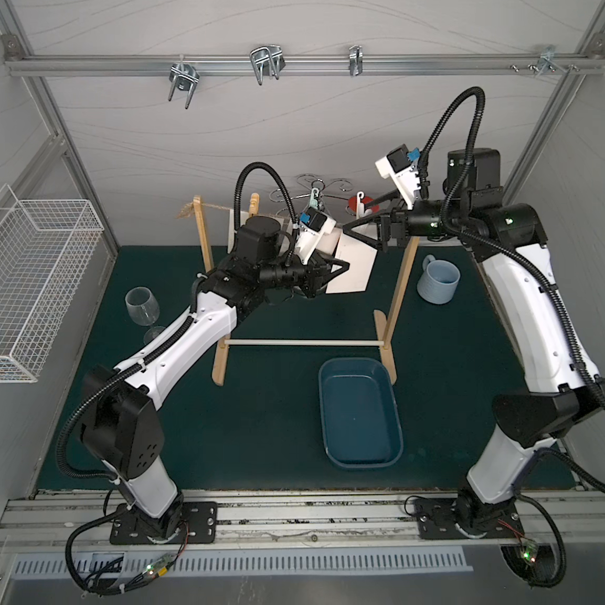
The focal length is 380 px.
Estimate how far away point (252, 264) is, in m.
0.605
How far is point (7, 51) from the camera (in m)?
0.777
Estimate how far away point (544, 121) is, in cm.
93.6
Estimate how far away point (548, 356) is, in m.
0.458
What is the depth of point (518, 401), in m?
0.493
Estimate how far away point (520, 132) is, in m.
0.981
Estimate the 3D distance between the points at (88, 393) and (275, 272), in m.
0.328
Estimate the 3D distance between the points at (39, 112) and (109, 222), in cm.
35.3
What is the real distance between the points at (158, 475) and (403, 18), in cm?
94.8
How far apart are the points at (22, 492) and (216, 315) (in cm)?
66.7
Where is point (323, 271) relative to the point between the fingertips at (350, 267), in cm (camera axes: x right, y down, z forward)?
-5.9, 1.0, -7.8
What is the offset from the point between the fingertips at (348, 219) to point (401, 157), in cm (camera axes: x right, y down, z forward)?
6.2, -7.5, -10.1
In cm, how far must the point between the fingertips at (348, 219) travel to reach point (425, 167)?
14.9
